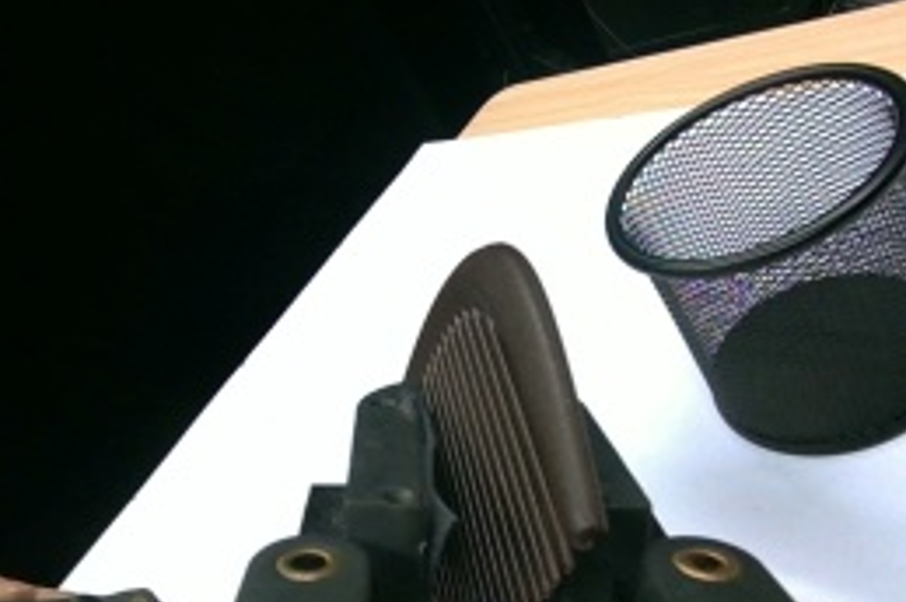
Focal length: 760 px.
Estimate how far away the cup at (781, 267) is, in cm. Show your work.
True span ≈ 12.6 cm
Opposite edges: (750, 84), (813, 453)
Span in pixels = √((813 - 750)² + (453 - 84)²) = 374 px
Distance = focal length × true span / span in pixels = 760 × 12.6 / 374 = 25.6 cm
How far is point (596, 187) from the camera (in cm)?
44.7
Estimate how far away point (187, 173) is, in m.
1.246
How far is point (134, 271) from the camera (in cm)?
120.6
